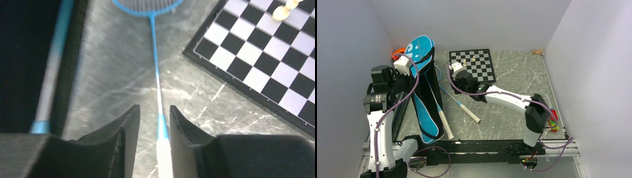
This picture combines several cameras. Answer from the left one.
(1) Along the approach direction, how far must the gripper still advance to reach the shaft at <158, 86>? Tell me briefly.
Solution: 12.9 centimetres more.
